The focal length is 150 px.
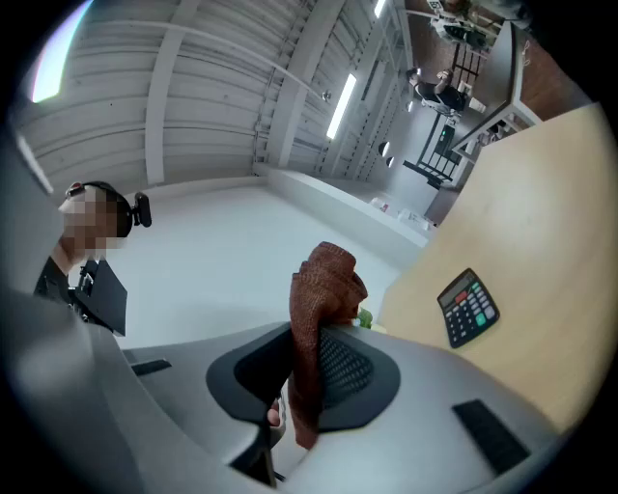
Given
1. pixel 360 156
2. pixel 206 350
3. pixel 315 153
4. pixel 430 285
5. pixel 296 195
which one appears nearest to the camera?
pixel 206 350

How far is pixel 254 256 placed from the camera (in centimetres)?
82.8

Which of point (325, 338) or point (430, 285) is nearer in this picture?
point (325, 338)

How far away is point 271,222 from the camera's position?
1201 millimetres

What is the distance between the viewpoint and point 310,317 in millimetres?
87

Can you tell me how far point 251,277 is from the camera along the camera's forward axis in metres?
0.703

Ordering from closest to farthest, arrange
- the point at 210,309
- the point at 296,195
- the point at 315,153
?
the point at 210,309 < the point at 296,195 < the point at 315,153

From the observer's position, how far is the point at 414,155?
3.961m

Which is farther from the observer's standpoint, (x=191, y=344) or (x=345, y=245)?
(x=345, y=245)

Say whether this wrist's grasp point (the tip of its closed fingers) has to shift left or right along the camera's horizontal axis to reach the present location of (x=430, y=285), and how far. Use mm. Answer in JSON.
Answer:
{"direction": "right", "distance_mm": 448}

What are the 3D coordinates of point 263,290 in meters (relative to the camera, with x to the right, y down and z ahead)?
(-0.214, 0.224, 0.661)

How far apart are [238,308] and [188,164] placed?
69.37 inches

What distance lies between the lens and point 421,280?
511 millimetres

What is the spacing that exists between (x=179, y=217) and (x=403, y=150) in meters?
6.256

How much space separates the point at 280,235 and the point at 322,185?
105.1cm

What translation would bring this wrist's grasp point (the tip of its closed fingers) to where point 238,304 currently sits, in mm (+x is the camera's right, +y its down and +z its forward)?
(-289, 206, 458)

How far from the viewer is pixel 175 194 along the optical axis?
40.74 inches

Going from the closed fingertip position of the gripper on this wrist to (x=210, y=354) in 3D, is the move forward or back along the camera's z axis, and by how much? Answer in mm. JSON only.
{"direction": "back", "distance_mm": 56}

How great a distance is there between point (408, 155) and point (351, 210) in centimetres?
493.6

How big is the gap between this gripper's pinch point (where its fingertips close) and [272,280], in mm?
664

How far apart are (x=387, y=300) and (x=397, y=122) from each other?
6282 mm

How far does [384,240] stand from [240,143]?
85.56 inches

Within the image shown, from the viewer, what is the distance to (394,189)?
475.9 cm

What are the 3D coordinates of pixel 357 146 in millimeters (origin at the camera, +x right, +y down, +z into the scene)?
(1624, -3209, 4110)

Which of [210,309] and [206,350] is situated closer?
[206,350]

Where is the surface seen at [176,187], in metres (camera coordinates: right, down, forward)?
(-1.203, -0.516, 1.011)

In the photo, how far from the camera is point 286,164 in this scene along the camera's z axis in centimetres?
215.8
